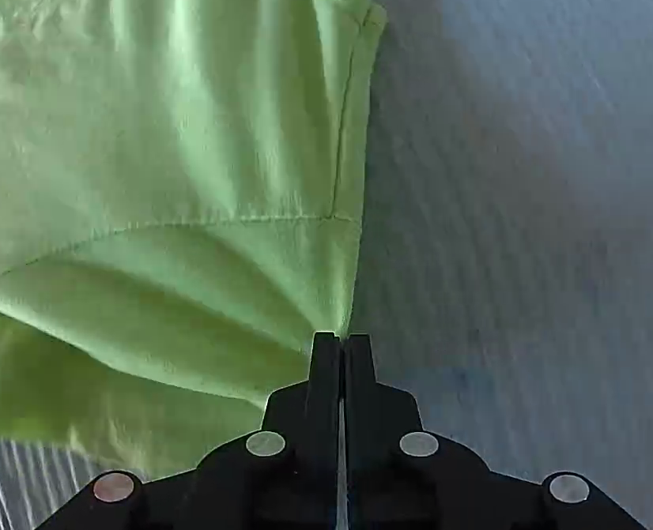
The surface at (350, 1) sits 0.174 m from the camera.
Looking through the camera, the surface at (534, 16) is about 0.169 m away.
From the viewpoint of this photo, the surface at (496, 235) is 0.156 m away.
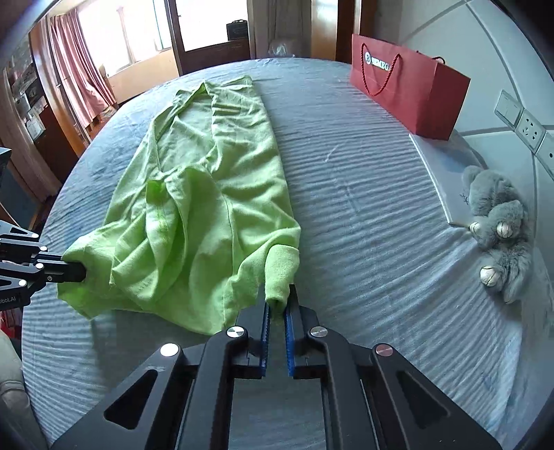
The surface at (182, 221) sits 0.164 m from the camera.
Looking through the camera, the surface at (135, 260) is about 0.142 m away.
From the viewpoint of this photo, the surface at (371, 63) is 0.289 m away.
